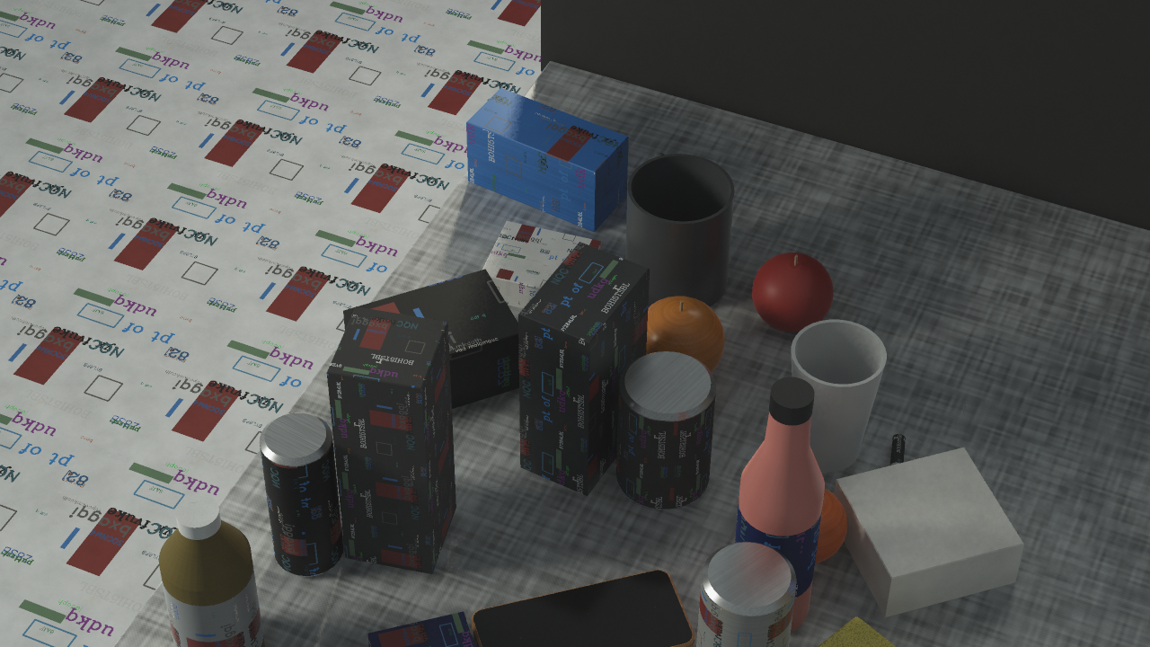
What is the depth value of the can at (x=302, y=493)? The distance from the camera to the can at (x=302, y=493) is 1.6 metres.
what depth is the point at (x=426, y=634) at Measured from the camera, the point at (x=426, y=634) is 1.6 metres away.
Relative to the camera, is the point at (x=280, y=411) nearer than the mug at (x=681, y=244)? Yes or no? No.
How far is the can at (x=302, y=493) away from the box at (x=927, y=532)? Measured point to point, the can at (x=302, y=493) and the box at (x=927, y=532) are 0.5 metres apart.
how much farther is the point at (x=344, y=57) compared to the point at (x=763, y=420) Seen from the camera, the point at (x=344, y=57) lies further off than the point at (x=763, y=420) by about 1.8 metres.
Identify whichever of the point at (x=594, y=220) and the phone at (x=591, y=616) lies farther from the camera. Of the point at (x=594, y=220) and the phone at (x=591, y=616), the more distant from the viewpoint is the point at (x=594, y=220).
